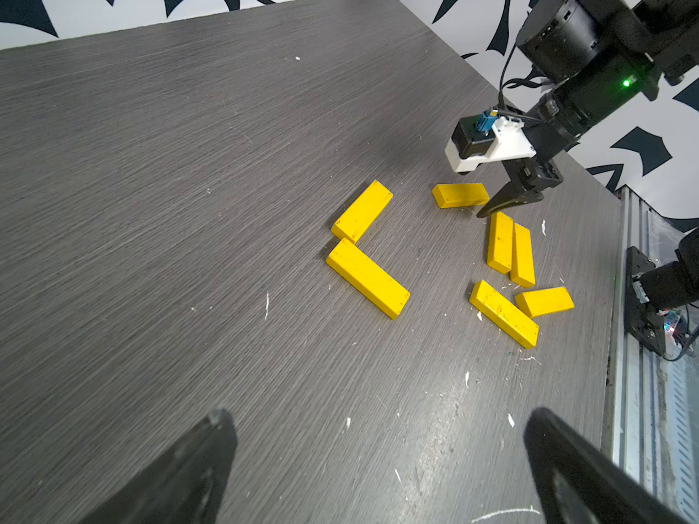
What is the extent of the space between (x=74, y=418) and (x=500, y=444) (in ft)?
1.11

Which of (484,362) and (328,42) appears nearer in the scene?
(484,362)

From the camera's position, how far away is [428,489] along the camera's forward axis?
254mm

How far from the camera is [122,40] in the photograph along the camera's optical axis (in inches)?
14.33

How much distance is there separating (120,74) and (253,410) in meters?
0.35

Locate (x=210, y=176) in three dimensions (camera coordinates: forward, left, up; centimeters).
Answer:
(31.8, 13.8, 8.1)

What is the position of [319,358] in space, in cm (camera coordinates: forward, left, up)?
(27.3, 2.5, -7.9)

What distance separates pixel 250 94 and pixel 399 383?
0.36 meters

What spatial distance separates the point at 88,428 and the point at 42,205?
16.6 cm

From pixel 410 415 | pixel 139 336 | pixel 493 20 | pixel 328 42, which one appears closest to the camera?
pixel 139 336

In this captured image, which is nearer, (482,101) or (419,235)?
(419,235)

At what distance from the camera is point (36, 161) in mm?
272

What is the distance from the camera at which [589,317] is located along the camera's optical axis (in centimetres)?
41.8

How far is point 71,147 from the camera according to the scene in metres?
0.29

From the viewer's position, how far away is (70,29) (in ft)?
1.14

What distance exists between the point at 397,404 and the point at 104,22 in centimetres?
50.0

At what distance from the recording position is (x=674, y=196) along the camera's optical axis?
2.047 ft

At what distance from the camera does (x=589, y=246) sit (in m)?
0.50

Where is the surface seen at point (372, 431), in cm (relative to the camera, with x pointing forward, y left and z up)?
(26.1, -2.1, -13.3)

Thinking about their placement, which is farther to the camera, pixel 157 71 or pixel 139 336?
pixel 157 71

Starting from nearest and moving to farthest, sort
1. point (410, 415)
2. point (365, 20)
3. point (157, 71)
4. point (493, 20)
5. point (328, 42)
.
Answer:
point (410, 415)
point (157, 71)
point (328, 42)
point (365, 20)
point (493, 20)

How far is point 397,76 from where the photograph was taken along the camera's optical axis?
0.53 meters

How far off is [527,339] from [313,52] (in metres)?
0.49
